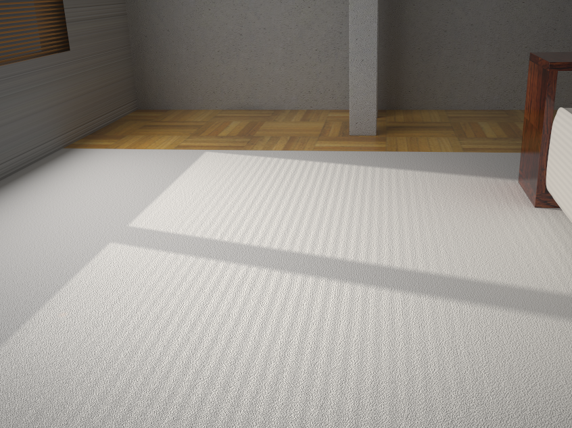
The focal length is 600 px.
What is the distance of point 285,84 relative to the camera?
209 inches

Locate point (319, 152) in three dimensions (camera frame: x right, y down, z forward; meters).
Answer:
(0.23, -0.42, 4.02)

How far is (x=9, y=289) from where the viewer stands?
92.7 inches

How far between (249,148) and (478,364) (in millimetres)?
2677

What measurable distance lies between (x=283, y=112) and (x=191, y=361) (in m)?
3.69

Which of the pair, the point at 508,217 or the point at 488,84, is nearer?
the point at 508,217

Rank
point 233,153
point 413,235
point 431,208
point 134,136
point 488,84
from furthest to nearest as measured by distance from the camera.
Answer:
point 488,84 → point 134,136 → point 233,153 → point 431,208 → point 413,235

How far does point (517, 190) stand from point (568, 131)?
71cm

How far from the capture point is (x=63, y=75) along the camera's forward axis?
431 centimetres

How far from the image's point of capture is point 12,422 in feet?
5.40

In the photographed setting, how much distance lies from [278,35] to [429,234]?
3064mm

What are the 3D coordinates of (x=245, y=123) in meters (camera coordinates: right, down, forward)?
(-0.33, -0.75, 4.91)

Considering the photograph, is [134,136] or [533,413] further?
[134,136]

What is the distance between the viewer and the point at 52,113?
4196 millimetres

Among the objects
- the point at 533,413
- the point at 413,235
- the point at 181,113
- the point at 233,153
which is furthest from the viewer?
the point at 181,113

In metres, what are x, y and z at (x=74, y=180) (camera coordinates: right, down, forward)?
(-1.27, -0.20, 3.62)

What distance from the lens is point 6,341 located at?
6.60 ft

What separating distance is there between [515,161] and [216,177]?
185 cm

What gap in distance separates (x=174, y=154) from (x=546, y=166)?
2.39m

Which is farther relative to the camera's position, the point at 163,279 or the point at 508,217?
the point at 508,217

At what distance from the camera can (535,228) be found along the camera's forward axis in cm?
270

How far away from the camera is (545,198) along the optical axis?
292 cm

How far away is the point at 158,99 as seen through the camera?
18.2 feet
